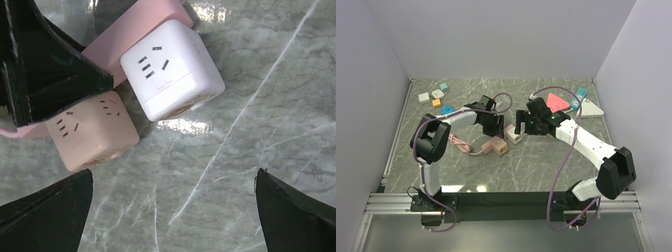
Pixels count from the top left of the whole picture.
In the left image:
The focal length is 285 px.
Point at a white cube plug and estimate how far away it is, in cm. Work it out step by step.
Position in the image: (171, 68)
Edge pixels: (132, 87), (206, 50)
Apparent size = √((206 − 132)² + (87 − 50)²) = 83 px
Real size ≈ 6.4 cm
Distance = focal length × real size / apparent size = 285 × 6.4 / 83 = 22.0 cm
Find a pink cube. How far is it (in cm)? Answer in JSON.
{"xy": [90, 140], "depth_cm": 23.9}
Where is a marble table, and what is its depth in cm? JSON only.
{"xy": [293, 115], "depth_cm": 24.7}
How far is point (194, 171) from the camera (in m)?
0.291
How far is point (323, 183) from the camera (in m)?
0.257
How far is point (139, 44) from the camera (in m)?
0.213
